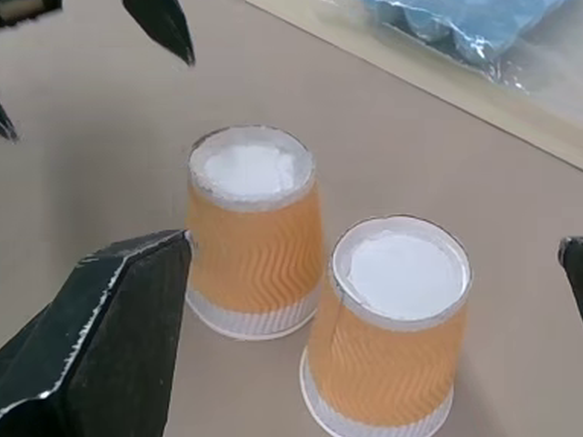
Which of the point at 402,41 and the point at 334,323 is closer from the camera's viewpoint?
the point at 334,323

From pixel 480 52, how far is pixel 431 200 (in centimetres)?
15.7

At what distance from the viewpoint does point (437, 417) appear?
26.4cm

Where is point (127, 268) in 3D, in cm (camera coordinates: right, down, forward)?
(-2.0, 0.6, 7.6)

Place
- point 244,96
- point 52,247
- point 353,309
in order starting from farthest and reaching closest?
point 244,96
point 52,247
point 353,309

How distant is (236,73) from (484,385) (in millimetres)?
293

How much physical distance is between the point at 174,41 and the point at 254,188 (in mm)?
104

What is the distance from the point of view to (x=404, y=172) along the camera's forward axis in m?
0.387

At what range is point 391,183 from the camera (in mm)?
379

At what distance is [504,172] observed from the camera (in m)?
0.391

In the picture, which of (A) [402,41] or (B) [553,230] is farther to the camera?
(A) [402,41]

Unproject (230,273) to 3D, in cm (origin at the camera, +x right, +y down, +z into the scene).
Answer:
(-2.7, 2.4, 27.3)

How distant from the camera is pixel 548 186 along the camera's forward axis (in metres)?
0.383

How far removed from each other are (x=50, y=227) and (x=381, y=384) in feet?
0.667

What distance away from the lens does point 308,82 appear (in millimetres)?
456

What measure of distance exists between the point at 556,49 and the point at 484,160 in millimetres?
175

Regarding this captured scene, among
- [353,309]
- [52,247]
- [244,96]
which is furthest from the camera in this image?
[244,96]

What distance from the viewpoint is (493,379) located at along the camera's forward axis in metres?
0.281

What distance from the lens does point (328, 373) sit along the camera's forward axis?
0.251 meters

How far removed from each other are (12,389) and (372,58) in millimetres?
457

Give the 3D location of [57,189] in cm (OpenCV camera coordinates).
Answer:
(-13.6, -1.7, 36.0)

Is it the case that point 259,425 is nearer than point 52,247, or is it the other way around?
point 259,425

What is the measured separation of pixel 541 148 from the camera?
0.411 m
